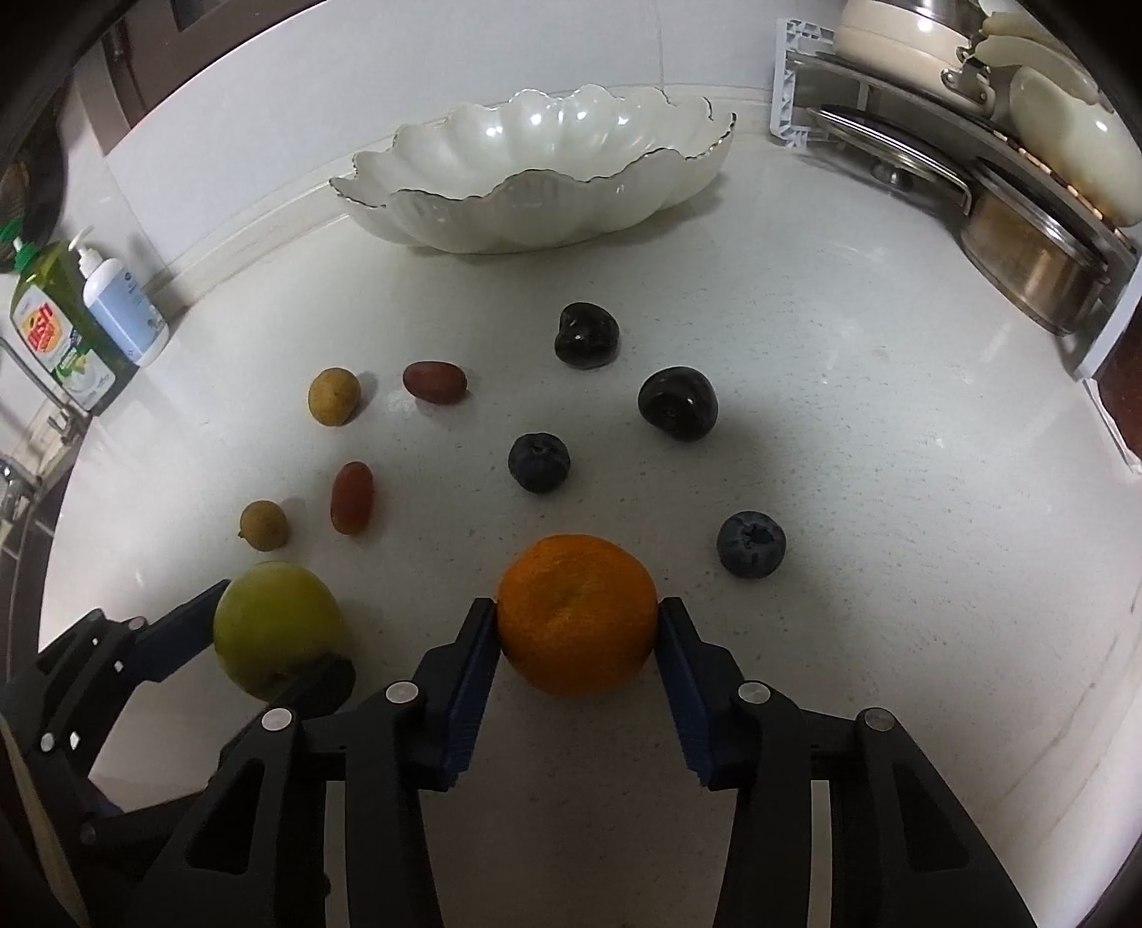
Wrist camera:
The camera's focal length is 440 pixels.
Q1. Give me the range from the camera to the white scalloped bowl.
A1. 152mm.

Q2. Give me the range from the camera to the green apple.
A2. 103mm.

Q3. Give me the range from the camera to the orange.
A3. 102mm.

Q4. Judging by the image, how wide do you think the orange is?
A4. 40mm.

